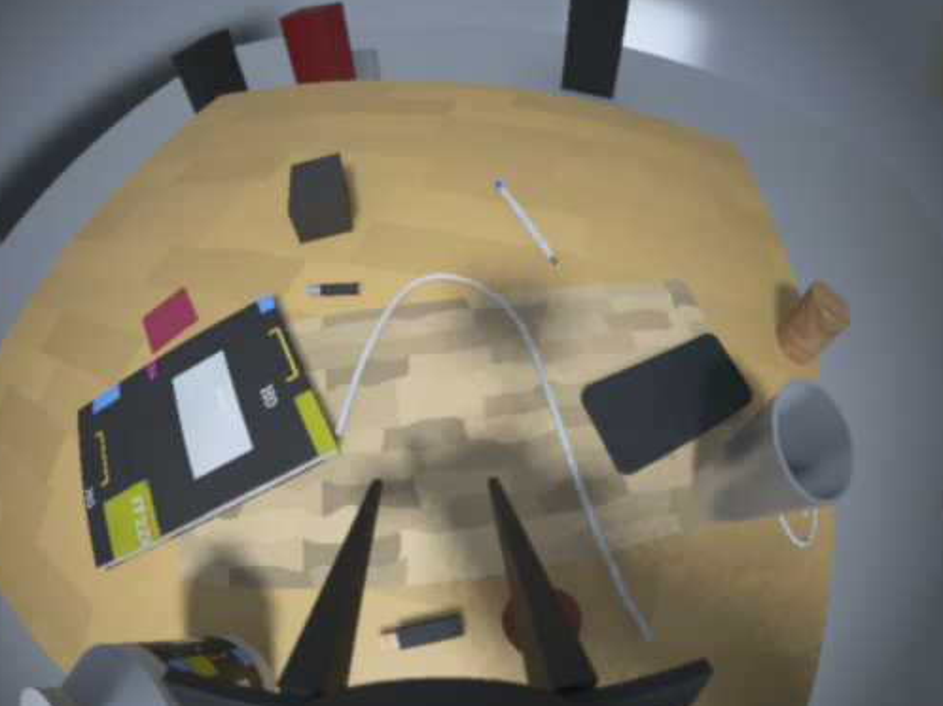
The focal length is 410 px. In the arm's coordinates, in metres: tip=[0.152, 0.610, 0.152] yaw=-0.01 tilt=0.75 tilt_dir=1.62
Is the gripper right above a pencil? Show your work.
Pencil: at (527, 222)
Where the gripper would land if lowered straight down: (441, 507)
Error right in the image: about 0.088 m
Error up in the image: about 0.249 m
Image right, in the arm's axes = (cos(yaw), sin(yaw)) = (cos(-0.01), sin(-0.01)) = (1.000, -0.010)
Image up, in the arm's axes = (-sin(yaw), cos(yaw)) = (0.010, 1.000)
Move = error right * image right + error up * image up = 0.088 * (1.000, -0.010) + 0.249 * (0.010, 1.000) = (0.090, 0.248) m
Goal = tip + move = (0.152, 0.610) + (0.090, 0.248) = (0.242, 0.858) m
Length of the move = sqrt(0.090^2 + 0.248^2) = 0.264 m
Lined up (within 0.02 m)? 0.264 >= 0.02, so no
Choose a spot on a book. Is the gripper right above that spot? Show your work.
Book: at (197, 434)
Where the gripper would land if lowered straight down: (441, 507)
Error right in the image: about -0.176 m
Error up in the image: about 0.046 m
Image right, in the arm's axes = (cos(yaw), sin(yaw)) = (cos(-0.01), sin(-0.01)) = (1.000, -0.010)
Image up, in the arm's axes = (-sin(yaw), cos(yaw)) = (0.010, 1.000)
Move = error right * image right + error up * image up = -0.176 * (1.000, -0.010) + 0.046 * (0.010, 1.000) = (-0.176, 0.048) m
Goal = tip + move = (0.152, 0.610) + (-0.176, 0.048) = (-0.024, 0.658) m
Length of the move = sqrt((-0.176)^2 + 0.048^2) = 0.182 m
Lined up (within 0.02 m)? 0.182 >= 0.02, so no
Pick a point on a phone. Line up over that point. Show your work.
Phone: at (665, 402)
Where the gripper would land if lowered straight down: (441, 507)
Error right in the image: about 0.163 m
Error up in the image: about 0.060 m
Image right, in the arm's axes = (cos(yaw), sin(yaw)) = (cos(-0.01), sin(-0.01)) = (1.000, -0.010)
Image up, in the arm's axes = (-sin(yaw), cos(yaw)) = (0.010, 1.000)
Move = error right * image right + error up * image up = 0.163 * (1.000, -0.010) + 0.060 * (0.010, 1.000) = (0.164, 0.058) m
Goal = tip + move = (0.152, 0.610) + (0.164, 0.058) = (0.316, 0.668) m
Length of the move = sqrt(0.164^2 + 0.058^2) = 0.174 m
Lined up to begin with (within 0.02 m)? 0.174 >= 0.02, so no
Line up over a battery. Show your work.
Battery: at (334, 290)
Where the gripper would land if lowered straight down: (441, 507)
Error right in the image: about -0.084 m
Error up in the image: about 0.173 m
Image right, in the arm's axes = (cos(yaw), sin(yaw)) = (cos(-0.01), sin(-0.01)) = (1.000, -0.010)
Image up, in the arm's axes = (-sin(yaw), cos(yaw)) = (0.010, 1.000)
Move = error right * image right + error up * image up = -0.084 * (1.000, -0.010) + 0.173 * (0.010, 1.000) = (-0.082, 0.174) m
Goal = tip + move = (0.152, 0.610) + (-0.082, 0.174) = (0.070, 0.784) m
Length of the move = sqrt((-0.082)^2 + 0.174^2) = 0.192 m
Lined up to begin with (within 0.02 m)? 0.192 >= 0.02, so no
